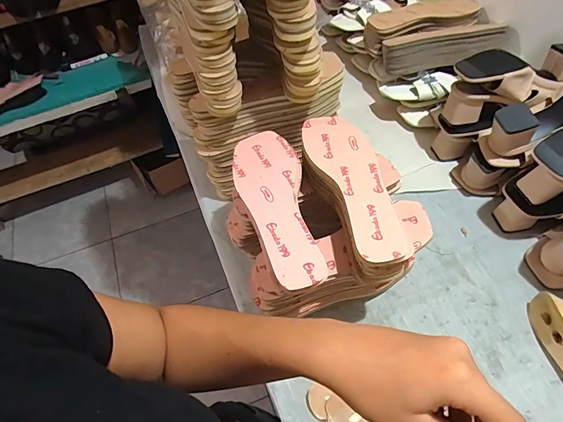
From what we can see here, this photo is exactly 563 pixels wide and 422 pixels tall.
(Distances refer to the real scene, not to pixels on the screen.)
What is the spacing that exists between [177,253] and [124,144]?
0.504 metres

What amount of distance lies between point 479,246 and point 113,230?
1469 mm

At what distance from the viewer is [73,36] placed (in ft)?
3.959

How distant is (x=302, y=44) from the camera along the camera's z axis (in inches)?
18.71

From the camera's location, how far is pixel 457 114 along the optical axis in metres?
0.651

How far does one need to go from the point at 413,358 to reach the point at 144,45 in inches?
42.18

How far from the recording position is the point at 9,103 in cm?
122.3

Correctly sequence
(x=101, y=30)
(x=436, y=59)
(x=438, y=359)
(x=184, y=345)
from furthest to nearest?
(x=101, y=30) > (x=436, y=59) > (x=184, y=345) > (x=438, y=359)

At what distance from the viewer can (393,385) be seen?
8.81 inches

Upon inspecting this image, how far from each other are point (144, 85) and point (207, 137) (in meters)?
0.756

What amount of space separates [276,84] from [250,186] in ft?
0.616

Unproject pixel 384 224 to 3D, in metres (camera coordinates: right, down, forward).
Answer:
(0.121, 0.016, 0.446)

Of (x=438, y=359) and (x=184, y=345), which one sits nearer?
(x=438, y=359)

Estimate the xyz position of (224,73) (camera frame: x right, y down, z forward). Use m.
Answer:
(-0.074, -0.179, 0.496)

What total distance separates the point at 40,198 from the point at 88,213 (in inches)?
8.24

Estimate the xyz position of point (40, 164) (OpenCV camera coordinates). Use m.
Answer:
(-1.031, -0.200, 1.628)

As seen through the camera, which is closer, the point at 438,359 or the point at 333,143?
the point at 438,359

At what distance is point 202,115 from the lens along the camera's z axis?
0.573m

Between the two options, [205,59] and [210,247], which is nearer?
[205,59]

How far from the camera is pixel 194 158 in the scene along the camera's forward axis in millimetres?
807

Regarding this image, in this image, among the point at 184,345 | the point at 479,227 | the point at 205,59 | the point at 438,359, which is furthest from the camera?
the point at 479,227

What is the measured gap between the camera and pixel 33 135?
5.834 ft

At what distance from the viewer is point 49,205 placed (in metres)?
1.755
